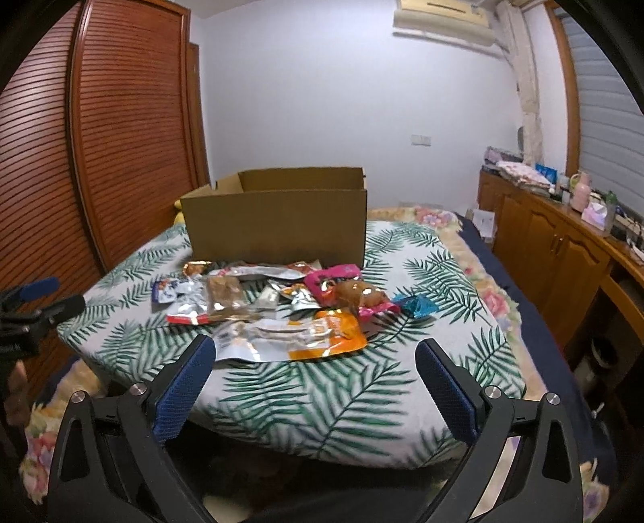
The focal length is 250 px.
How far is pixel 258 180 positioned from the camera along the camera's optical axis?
1.859ft

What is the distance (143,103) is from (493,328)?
1.351 metres

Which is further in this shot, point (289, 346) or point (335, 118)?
point (335, 118)

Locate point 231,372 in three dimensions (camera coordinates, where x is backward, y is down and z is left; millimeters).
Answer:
(-219, 104, 83)

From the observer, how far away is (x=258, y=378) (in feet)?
0.703

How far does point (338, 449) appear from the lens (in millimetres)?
160

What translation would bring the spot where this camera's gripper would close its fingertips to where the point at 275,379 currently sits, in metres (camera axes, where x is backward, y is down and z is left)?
(-0.085, 0.070, 0.039)

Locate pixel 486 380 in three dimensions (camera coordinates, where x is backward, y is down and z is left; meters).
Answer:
(-0.183, 0.113, -0.169)

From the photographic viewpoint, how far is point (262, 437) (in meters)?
0.170

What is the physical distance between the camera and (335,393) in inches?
7.80

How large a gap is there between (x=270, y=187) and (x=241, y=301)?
371 millimetres

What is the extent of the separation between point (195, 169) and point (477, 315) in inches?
55.85

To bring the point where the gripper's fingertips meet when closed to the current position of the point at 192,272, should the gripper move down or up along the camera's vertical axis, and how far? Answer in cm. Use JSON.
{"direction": "up", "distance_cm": 2.7}

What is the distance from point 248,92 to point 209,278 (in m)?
2.166

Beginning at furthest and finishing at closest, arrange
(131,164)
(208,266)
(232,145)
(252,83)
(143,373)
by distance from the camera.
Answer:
(232,145) → (252,83) → (131,164) → (208,266) → (143,373)

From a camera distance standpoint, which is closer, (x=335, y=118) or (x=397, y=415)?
(x=397, y=415)

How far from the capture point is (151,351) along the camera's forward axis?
0.234m

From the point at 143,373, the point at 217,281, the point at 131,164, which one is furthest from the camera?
the point at 131,164

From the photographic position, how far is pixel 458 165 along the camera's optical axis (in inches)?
70.86

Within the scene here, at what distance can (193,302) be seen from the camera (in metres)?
0.288

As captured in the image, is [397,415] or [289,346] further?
[289,346]

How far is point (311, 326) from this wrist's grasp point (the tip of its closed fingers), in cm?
12.3

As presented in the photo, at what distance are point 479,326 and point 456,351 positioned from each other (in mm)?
59

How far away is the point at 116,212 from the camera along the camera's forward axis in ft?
2.357

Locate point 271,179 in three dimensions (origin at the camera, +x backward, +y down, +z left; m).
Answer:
(-0.560, -0.209, 0.106)

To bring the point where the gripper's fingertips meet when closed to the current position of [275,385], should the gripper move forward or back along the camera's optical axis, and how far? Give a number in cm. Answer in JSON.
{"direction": "forward", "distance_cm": 7.8}

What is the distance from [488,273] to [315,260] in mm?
801
